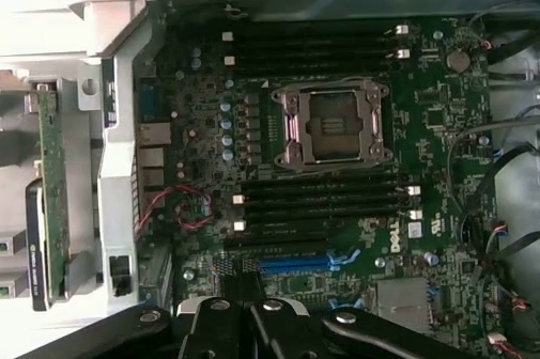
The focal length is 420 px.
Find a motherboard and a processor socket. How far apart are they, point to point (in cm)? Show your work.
Motherboard: pixel (294, 139), depth ≈ 35.6 cm
Processor socket: pixel (332, 118), depth ≈ 36.1 cm
Gap across the image ≈ 3.8 cm
Depth gap = 36.1 - 35.6 = 0.5 cm
Distance = √(gap across the image² + depth gap²) = √(3.8² + 0.5²) = 3.8 cm
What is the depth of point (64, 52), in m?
0.378
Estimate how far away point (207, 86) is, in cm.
36.1
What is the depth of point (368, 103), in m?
0.361
